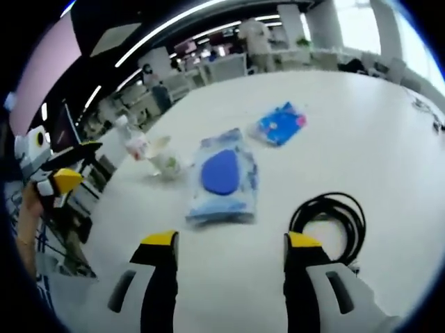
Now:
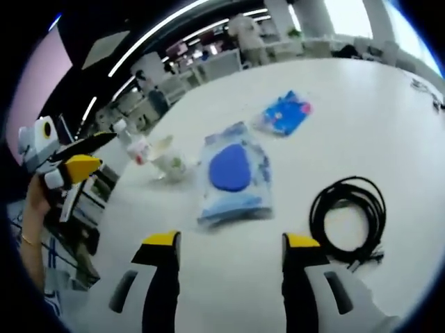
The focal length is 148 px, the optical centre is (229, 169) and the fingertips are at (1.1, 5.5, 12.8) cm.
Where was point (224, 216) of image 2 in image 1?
[210, 217]
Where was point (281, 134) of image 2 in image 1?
[273, 144]
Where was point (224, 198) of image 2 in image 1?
[212, 201]
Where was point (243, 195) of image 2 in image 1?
[230, 200]
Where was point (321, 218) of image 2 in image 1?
[300, 229]
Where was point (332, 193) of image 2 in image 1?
[314, 207]
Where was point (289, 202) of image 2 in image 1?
[272, 210]
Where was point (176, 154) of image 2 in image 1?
[172, 154]
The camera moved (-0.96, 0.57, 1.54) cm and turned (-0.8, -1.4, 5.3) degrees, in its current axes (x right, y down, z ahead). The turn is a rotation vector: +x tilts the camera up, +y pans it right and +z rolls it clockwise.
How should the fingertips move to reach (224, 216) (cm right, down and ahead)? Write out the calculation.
Match in image 1: (210, 217)
Lens distortion: small
Without the rotation = (210, 217) rotated by (0.8, 1.4, -5.3) degrees = (218, 216)
Parallax in x = 218 − 224 = -6 px, too small to triangulate
Depth by eye ≈ 18.9 cm
Right of the camera ≈ -0.7 cm
Down from the camera ≈ 6.4 cm
Offset = (right, down, depth) − fingertips = (-0.7, 6.4, 18.9) − (1.1, 5.5, 12.8) = (-1.8, 0.9, 6.1) cm
Would closing now pinch that exact spot? no
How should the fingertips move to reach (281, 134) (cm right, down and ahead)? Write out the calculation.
Match in image 1: (273, 144)
Lens distortion: small
Without the rotation = (273, 144) rotated by (0.8, 1.4, -5.3) degrees = (274, 138)
Parallax in x = 274 − 281 = -7 px, too small to triangulate
Depth by eye ≈ 27.9 cm
Right of the camera ≈ 10.4 cm
Down from the camera ≈ -6.9 cm
Offset = (right, down, depth) − fingertips = (10.4, -6.9, 27.9) − (1.1, 5.5, 12.8) = (9.3, -12.4, 15.1) cm
Would closing now pinch that exact spot? no
